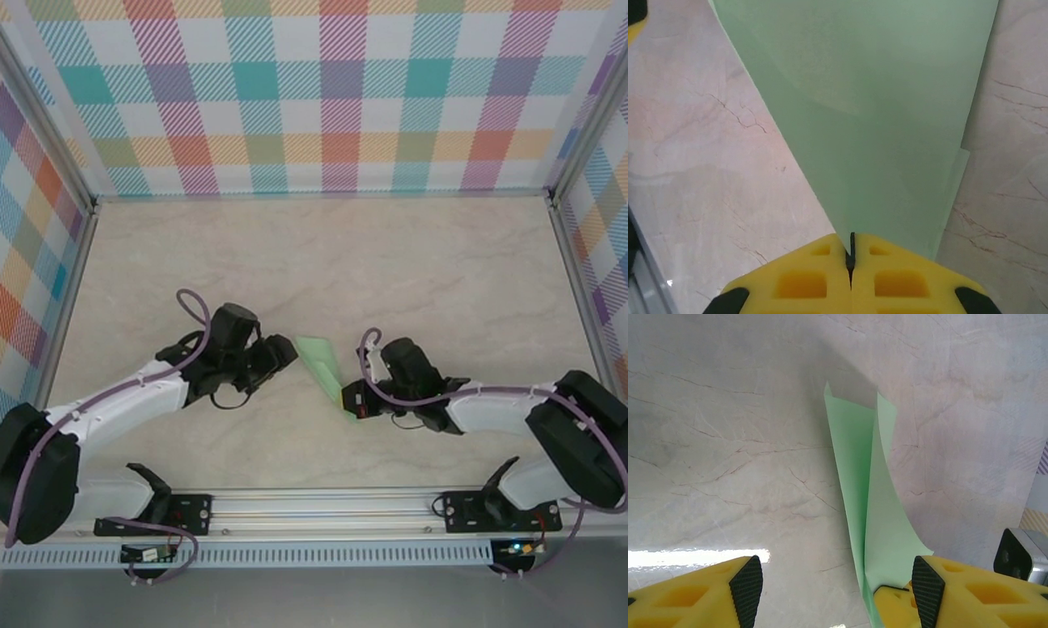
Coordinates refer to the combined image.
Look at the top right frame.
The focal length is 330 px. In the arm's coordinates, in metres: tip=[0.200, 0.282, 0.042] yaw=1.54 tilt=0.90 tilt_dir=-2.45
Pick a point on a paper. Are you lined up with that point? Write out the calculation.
Paper: at (867, 70)
Spot straight below the gripper: (899, 240)
Offset right in the image ≈ -0.008 m
Offset up in the image ≈ 0.062 m
Image right, in the arm's axes = (cos(yaw), sin(yaw)) = (cos(1.54), sin(1.54)) = (0.031, 1.000)
Image up, in the arm's axes = (-sin(yaw), cos(yaw)) = (-1.000, 0.031)
Move = offset right × image right + offset up × image up = -0.008 × (0.031, 1.000) + 0.062 × (-1.000, 0.031) = (-0.062, -0.006) m
Target = tip + move = (0.200, 0.282) + (-0.062, -0.006) = (0.138, 0.276) m
Distance to move = √((-0.062)² + (-0.006)²) = 0.062 m
Lined up (within 0.02 m)? 0.062 ≥ 0.02, so no
